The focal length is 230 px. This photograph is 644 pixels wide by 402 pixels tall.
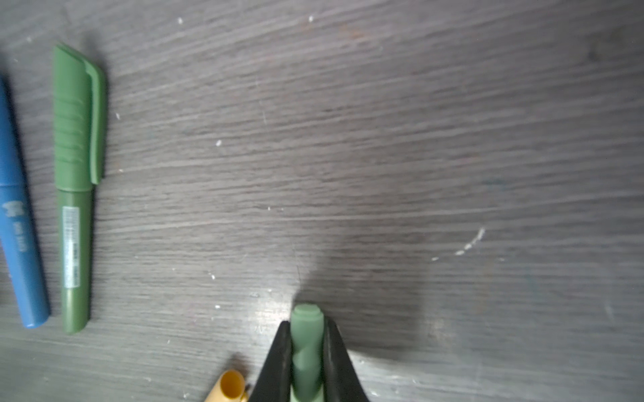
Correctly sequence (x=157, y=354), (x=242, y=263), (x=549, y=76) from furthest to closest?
1. (x=157, y=354)
2. (x=242, y=263)
3. (x=549, y=76)

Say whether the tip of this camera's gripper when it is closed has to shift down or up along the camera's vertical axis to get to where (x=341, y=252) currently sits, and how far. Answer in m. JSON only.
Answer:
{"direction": "up", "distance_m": 0.032}

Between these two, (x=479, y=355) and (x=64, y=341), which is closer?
(x=479, y=355)

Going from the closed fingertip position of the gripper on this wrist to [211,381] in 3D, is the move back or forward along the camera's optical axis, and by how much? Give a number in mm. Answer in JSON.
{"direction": "forward", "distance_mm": 23}

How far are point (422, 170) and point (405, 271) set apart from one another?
0.04 metres

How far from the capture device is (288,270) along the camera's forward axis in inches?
3.80

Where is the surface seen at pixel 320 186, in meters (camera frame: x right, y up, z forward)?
(0.005, 0.006, 0.087)

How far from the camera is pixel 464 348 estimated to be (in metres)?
0.08

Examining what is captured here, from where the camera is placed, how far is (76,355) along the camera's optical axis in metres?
0.14

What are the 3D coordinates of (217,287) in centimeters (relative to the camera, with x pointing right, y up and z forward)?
(-4.2, -3.7, 10.7)

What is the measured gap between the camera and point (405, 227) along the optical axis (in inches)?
3.24

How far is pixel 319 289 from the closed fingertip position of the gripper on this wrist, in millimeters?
18

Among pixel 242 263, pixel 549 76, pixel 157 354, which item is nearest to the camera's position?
pixel 549 76

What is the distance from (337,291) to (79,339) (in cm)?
16.5

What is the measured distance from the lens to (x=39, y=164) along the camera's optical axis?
0.12 metres

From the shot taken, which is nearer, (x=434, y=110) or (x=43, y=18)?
(x=434, y=110)

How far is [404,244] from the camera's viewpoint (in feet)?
0.27

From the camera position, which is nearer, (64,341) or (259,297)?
(259,297)

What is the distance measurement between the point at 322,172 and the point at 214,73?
5.7 centimetres

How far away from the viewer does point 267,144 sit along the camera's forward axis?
9.0cm

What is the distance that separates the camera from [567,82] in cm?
6.5

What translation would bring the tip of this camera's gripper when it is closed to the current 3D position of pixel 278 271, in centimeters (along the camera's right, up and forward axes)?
(-1.2, 2.3, 0.3)

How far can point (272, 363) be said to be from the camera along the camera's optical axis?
6.9 cm

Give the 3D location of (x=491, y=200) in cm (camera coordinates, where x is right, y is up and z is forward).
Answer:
(6.1, 0.1, 7.4)

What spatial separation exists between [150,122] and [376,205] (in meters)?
0.10

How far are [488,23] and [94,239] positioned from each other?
19.0 cm
